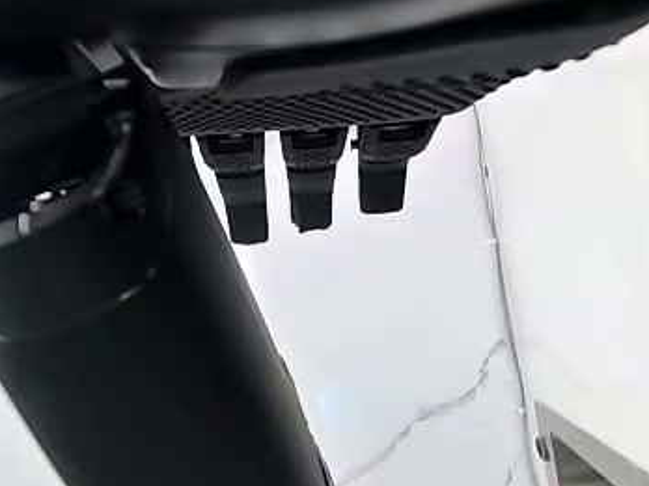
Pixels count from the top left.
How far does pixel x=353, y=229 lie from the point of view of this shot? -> 77.5cm
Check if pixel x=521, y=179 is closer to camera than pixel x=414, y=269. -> yes
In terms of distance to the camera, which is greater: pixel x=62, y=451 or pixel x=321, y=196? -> pixel x=321, y=196
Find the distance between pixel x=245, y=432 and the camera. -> 6.4cm
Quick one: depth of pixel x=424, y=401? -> 73.0cm
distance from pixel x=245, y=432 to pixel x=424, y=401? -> 70.2cm
